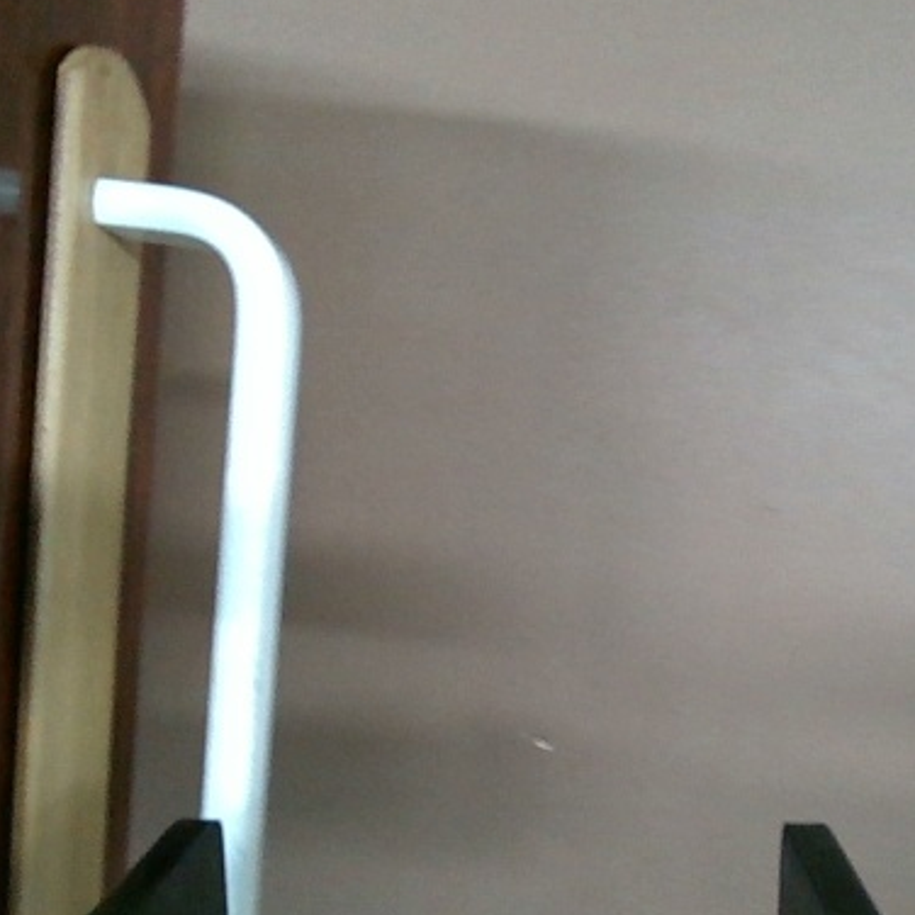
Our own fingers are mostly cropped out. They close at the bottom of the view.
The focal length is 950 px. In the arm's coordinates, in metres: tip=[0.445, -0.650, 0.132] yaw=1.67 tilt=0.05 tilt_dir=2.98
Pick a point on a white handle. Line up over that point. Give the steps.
White handle: at (147, 212)
Going straight down, the gripper lands at: (526, 691)
Offset right in the picture: about -0.049 m
Offset up in the picture: about 0.109 m
Picture right, in the arm's axes = (cos(yaw), sin(yaw)) = (cos(1.67), sin(1.67)) = (-0.099, 0.995)
Picture up, in the arm's axes = (-sin(yaw), cos(yaw)) = (-0.995, -0.099)
Move = offset right * picture right + offset up * picture up = -0.049 * (-0.099, 0.995) + 0.109 * (-0.995, -0.099) = (-0.104, -0.060) m
Target = tip + move = (0.445, -0.650) + (-0.104, -0.060) = (0.341, -0.710) m
Distance to move = sqrt((-0.104)^2 + (-0.060)^2) = 0.120 m
Lined up before moving (within 0.02 m)? 0.120 >= 0.02, so no
